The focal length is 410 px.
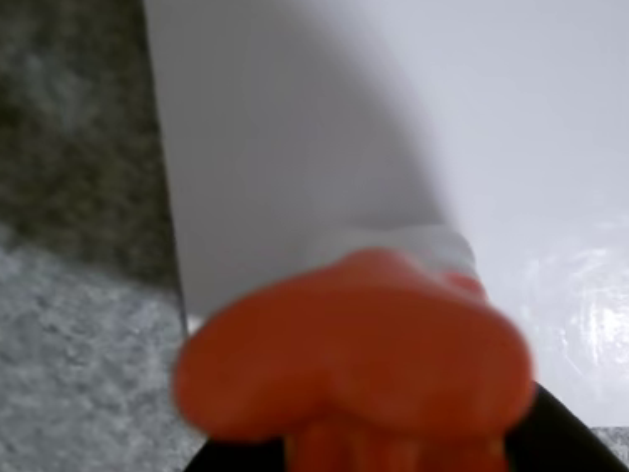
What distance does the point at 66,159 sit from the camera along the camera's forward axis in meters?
0.12

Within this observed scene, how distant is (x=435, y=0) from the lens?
8.9 centimetres

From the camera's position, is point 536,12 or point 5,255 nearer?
point 536,12

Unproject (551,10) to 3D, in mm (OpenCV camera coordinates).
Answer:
(54, -52, 86)

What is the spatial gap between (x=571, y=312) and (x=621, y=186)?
0.04 metres

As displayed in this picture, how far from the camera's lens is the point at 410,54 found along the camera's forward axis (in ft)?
0.31

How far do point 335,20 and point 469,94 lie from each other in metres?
0.04

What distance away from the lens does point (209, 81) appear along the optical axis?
0.341 ft

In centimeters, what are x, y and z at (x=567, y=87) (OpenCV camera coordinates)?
(6.2, -3.6, 9.3)

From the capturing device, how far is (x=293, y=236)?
0.12 m

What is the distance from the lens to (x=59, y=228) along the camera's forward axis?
127 mm

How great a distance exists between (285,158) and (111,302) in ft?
0.24

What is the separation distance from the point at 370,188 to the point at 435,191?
0.059 feet

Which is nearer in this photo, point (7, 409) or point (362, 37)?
point (362, 37)

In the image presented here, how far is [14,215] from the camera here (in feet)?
0.42

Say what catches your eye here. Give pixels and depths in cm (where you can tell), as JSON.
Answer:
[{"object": "card", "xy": [512, 138], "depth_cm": 10.0}, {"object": "shrimp sushi", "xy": [363, 370]}]

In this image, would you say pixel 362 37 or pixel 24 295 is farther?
pixel 24 295

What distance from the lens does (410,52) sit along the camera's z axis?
3.73 inches
